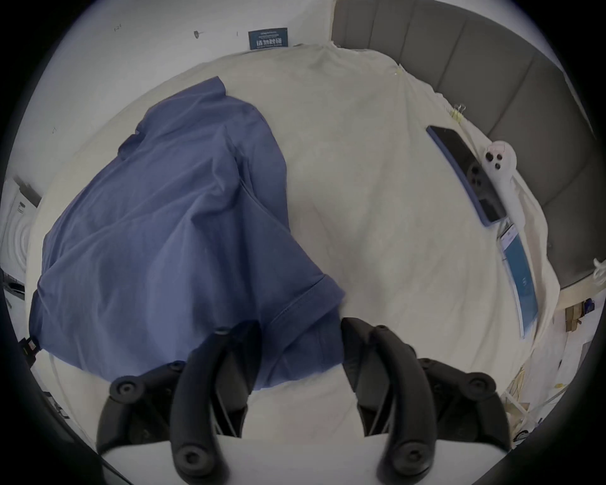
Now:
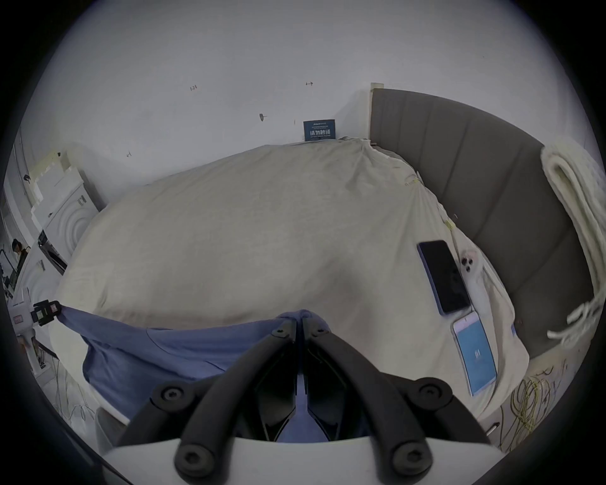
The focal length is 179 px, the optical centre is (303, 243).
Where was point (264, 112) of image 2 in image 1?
[199, 29]
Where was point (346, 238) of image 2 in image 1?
[321, 111]
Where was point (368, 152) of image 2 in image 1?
[332, 49]
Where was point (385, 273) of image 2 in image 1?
[398, 155]
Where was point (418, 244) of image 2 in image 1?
[428, 127]
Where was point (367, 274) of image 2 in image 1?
[370, 154]
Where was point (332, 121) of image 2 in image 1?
[284, 30]
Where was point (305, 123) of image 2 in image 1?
[250, 33]
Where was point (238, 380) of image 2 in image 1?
on the gripper
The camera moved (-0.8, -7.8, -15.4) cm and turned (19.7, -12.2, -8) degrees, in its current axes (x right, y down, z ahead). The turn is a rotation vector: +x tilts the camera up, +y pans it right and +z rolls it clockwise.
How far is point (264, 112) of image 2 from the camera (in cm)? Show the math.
In image 1: (199, 29)
Lens distortion: too large to triangulate
Depth ≈ 78.0 cm
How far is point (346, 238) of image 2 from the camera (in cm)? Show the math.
In image 1: (321, 111)
Lens distortion: too large to triangulate
Depth ≈ 37.1 cm
